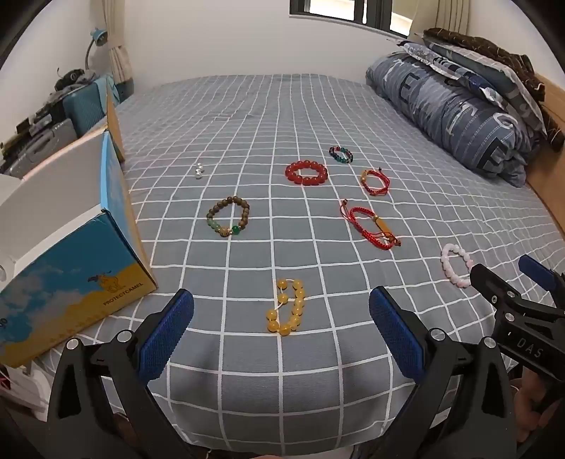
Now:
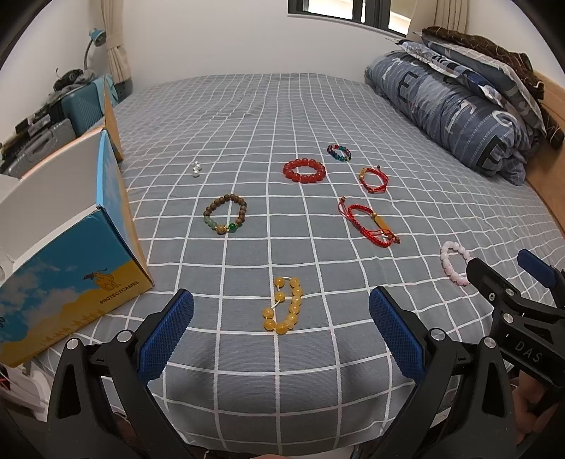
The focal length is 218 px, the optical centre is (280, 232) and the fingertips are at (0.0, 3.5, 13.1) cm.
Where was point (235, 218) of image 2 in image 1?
[238, 220]
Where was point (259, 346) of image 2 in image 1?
[262, 347]
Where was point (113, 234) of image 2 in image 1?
[117, 237]
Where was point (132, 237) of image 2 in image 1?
[136, 239]
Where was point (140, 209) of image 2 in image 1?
[143, 210]
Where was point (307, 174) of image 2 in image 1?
[309, 177]
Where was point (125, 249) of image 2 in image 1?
[129, 251]
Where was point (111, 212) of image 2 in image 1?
[116, 215]
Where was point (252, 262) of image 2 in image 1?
[255, 264]
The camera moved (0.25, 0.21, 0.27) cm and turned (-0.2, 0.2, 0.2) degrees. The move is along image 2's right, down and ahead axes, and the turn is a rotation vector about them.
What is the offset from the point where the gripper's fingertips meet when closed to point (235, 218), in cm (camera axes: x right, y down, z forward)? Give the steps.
Match in image 1: (238, 220)
Lens distortion: small
Without the rotation = (238, 220) rotated by (0.2, -0.2, -0.2) degrees = (237, 219)
Disparity in x = 237 - 235 = 2 px, too small to triangulate
Depth by eye ~ 26.7 cm
Right of the camera ~ -5.7 cm
Down from the camera ~ -1.7 cm
From the fingertips = (right, down, depth) - fingertips = (-5.7, -1.7, 26.7) - (0.0, 3.5, 13.1) = (-5.7, -5.2, 13.6) cm
Between the fingers? no
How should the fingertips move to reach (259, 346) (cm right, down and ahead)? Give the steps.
Match in image 1: (262, 347)
Lens distortion: too large to triangulate
Depth by eye ~ 16.3 cm
Right of the camera ~ -1.8 cm
Down from the camera ~ 9.5 cm
From the fingertips = (right, down, depth) - fingertips = (-1.8, 9.5, 16.3) - (0.0, 3.5, 13.1) = (-1.8, 6.0, 3.2) cm
Between the fingers? no
